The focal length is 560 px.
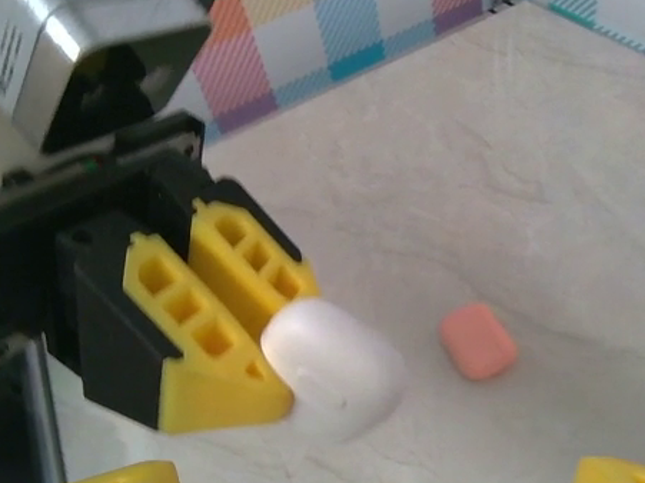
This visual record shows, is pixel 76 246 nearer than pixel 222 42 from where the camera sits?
Yes

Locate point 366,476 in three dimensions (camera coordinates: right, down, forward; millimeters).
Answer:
(30, 161, 373)

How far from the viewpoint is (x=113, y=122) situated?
15.2cm

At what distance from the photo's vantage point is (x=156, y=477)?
0.276ft

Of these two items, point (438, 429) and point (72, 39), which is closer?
point (72, 39)

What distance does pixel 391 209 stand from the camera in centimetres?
54.8

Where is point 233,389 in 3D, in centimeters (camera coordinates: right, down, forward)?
(-2.4, 4.1, 15.3)

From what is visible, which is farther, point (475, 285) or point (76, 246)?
point (475, 285)

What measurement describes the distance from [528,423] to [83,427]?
34.7cm

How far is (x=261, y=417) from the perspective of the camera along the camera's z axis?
0.530ft

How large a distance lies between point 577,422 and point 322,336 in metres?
0.288

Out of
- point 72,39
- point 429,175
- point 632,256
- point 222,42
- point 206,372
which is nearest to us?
point 72,39

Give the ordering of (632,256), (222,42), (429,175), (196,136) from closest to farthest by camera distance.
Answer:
(196,136)
(632,256)
(429,175)
(222,42)

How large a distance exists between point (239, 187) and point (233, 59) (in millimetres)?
585

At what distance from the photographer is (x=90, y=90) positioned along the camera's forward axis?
0.131 metres

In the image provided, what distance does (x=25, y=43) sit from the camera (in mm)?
122

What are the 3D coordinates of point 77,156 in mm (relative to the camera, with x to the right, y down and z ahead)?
(-73, -25, 177)

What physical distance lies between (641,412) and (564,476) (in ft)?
0.235

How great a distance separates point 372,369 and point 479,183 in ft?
1.396

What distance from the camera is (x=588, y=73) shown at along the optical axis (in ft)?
2.049

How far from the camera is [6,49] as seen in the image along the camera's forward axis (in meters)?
0.126

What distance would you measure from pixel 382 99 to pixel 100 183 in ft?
1.805

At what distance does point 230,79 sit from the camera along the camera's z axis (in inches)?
29.38
